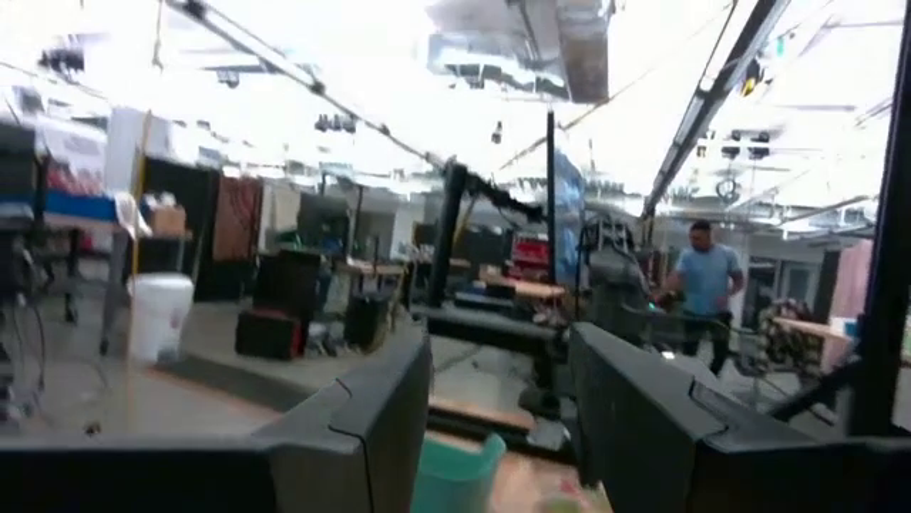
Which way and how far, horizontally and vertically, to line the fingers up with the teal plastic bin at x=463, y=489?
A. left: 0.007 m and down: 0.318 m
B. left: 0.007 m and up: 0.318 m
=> A
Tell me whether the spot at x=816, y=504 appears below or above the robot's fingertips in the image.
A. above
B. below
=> B
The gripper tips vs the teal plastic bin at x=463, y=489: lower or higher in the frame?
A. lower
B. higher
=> B
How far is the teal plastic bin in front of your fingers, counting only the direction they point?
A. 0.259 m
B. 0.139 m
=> A
